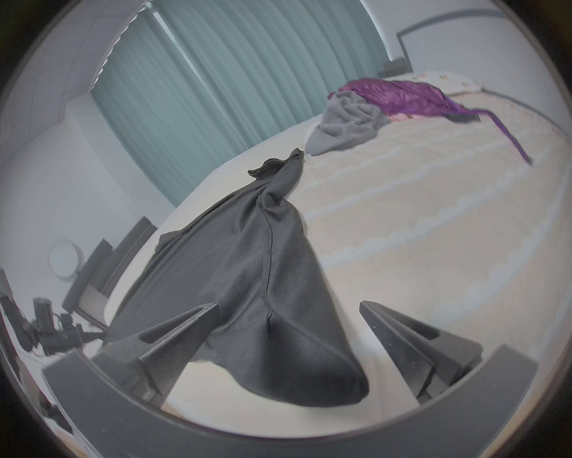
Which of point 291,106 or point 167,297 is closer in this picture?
point 167,297

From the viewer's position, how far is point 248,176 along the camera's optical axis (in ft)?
1.628

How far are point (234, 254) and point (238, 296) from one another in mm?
73

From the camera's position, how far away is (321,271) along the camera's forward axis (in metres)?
0.140

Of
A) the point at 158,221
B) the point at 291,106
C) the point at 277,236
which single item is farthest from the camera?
the point at 158,221

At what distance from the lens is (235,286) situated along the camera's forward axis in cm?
16.1

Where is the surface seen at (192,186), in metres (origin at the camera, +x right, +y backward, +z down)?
(-1.297, -1.919, -0.593)

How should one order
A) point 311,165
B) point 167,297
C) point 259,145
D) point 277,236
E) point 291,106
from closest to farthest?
point 277,236, point 167,297, point 311,165, point 259,145, point 291,106

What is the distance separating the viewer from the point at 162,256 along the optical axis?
0.361m

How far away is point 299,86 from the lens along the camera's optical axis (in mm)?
1085

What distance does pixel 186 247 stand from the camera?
1.060ft

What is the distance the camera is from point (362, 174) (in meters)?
0.213

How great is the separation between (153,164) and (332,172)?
99.79 inches

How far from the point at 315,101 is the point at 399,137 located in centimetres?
136.0

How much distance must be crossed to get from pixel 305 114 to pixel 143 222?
2455 mm

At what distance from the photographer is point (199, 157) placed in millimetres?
1624

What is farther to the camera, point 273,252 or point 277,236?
point 277,236

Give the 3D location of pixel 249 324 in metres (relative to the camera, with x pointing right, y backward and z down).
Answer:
(-0.034, -0.126, 0.088)

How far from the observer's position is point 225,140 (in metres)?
1.476

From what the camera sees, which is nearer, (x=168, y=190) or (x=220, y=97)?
(x=220, y=97)

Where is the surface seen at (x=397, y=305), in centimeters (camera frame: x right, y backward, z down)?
(8.1, -8.9, 5.5)

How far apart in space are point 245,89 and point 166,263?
1.609 meters

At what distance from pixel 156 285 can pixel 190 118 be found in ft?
6.028
